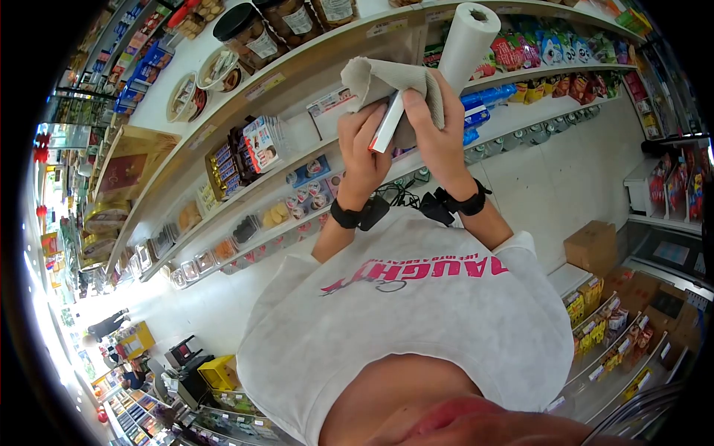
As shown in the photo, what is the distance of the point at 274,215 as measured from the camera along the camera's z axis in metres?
1.099

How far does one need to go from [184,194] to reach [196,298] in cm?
188.4

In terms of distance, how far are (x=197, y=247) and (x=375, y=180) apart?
1.700 metres

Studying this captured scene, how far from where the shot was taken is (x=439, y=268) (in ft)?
0.987

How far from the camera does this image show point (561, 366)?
141 mm

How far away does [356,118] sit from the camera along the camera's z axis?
23.3 cm

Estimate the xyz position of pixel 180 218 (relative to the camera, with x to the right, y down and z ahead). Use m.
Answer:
(-0.860, -0.043, 0.753)

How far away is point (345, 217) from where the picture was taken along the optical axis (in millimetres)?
367

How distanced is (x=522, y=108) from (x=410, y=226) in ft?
3.840

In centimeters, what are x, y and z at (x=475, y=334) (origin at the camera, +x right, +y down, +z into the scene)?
(10.4, 10.8, 19.6)

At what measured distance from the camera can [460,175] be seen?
248 millimetres

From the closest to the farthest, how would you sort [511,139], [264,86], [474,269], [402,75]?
[402,75] → [474,269] → [264,86] → [511,139]

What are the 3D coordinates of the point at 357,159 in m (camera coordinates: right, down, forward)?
(-0.018, -0.078, 0.252)

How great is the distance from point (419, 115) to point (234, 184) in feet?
2.486

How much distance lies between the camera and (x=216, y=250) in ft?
3.883

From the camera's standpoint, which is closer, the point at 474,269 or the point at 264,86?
the point at 474,269

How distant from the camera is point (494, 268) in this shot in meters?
0.277

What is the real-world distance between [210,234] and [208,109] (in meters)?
1.143

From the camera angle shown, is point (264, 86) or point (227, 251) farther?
point (227, 251)

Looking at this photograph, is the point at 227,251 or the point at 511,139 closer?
the point at 227,251

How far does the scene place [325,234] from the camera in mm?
402

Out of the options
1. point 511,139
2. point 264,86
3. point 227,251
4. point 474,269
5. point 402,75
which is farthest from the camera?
point 511,139

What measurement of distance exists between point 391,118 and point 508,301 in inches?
9.49
